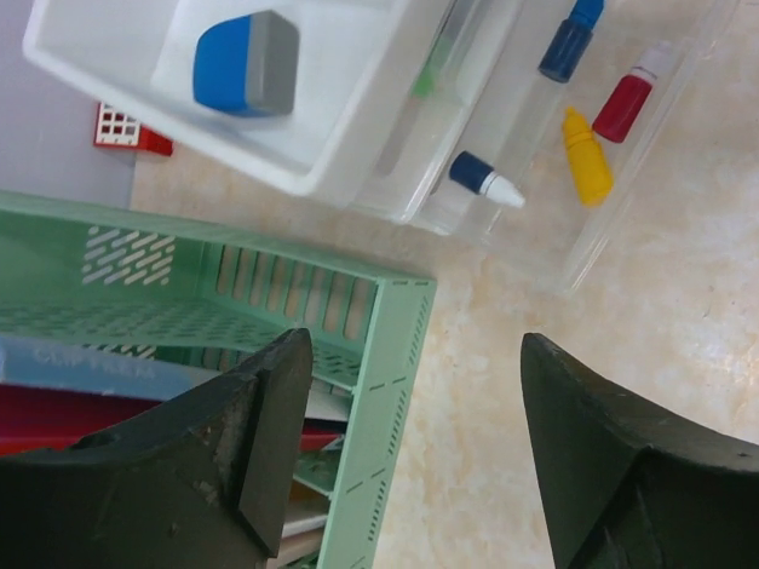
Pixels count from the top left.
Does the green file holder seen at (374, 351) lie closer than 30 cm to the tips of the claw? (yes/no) yes
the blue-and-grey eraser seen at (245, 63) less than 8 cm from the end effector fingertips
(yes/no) no
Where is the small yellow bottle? It is in a clear plastic tray, next to a small red bottle.
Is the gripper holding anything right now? No, there is nothing between the gripper's two dark fingers.
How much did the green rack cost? The photo can't show what the green rack cost, so I can't tell.
